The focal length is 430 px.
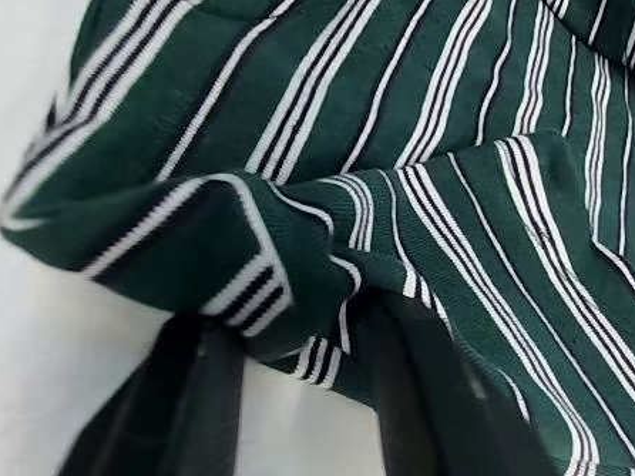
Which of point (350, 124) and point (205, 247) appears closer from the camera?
point (205, 247)

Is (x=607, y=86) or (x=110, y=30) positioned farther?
(x=607, y=86)

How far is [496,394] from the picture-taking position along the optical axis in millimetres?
63

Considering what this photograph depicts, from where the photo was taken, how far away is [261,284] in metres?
0.077

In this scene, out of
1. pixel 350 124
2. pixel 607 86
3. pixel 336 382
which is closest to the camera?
pixel 336 382

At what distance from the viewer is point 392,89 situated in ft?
0.479

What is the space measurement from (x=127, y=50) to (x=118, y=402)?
7.5cm

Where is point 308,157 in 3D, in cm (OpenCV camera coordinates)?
(-0.3, -2.1, 12.0)

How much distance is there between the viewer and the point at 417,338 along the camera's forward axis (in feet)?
0.226

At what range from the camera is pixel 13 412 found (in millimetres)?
78

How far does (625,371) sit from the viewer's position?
148mm

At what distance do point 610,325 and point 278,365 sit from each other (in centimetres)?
12.4

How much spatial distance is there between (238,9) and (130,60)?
1.46 inches

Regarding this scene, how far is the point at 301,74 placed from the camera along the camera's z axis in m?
0.128

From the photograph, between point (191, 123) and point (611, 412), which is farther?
point (611, 412)

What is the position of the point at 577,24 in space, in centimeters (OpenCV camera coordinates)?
(12.1, -9.8, 22.2)

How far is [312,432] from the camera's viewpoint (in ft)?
0.325

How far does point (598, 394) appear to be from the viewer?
0.142 m

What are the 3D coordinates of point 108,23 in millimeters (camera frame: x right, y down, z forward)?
(-45, -46, 97)

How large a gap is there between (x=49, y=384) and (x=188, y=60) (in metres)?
0.077

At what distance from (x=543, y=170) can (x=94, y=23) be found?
0.475 feet

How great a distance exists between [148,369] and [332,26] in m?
0.119

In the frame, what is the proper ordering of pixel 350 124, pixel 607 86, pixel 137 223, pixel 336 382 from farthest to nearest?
pixel 607 86 > pixel 350 124 > pixel 336 382 > pixel 137 223
